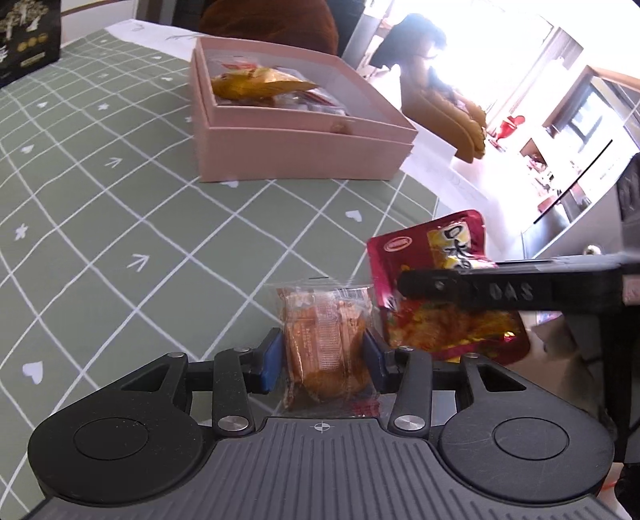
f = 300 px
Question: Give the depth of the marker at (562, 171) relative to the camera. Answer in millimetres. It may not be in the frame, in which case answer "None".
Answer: None

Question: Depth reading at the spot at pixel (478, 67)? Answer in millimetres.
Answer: 3127

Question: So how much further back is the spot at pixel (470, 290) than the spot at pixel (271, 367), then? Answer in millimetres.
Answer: 20

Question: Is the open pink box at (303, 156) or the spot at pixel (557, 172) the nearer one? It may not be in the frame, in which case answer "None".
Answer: open pink box at (303, 156)

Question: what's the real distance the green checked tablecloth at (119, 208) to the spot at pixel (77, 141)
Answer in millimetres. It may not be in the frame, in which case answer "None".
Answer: 113

